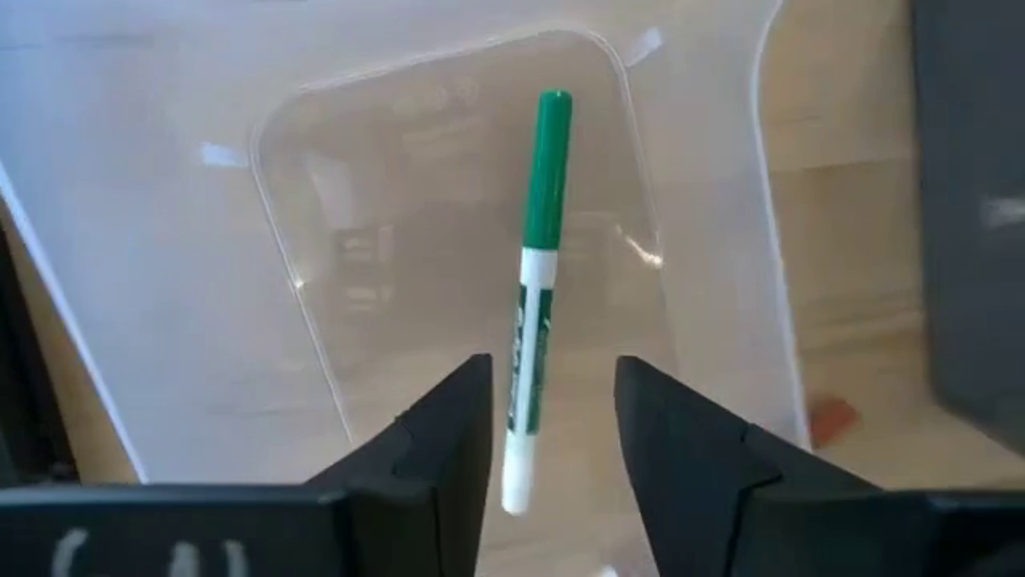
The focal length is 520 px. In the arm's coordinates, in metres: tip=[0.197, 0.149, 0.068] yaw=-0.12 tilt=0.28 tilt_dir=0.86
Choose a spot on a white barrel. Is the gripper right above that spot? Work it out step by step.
White barrel: pixel (532, 305)
Spot straight below the gripper: (519, 331)
Gap right in the picture ≈ 0.004 m
Gap up in the picture ≈ 0.009 m
Picture right, in the arm's axes = (cos(yaw), sin(yaw)) = (cos(-0.12), sin(-0.12)) = (0.993, -0.120)
Picture up, in the arm's axes = (-sin(yaw), cos(yaw)) = (0.120, 0.993)
Move = gap right × picture right + gap up × picture up = 0.004 × (0.993, -0.120) + 0.009 × (0.120, 0.993) = (0.005, 0.008) m
Target = tip + move = (0.197, 0.149) + (0.005, 0.008) = (0.202, 0.157) m
Distance to move = √(0.005² + 0.008²) = 0.009 m
Lined up (within 0.02 m)? 0.009 < 0.02, so yes
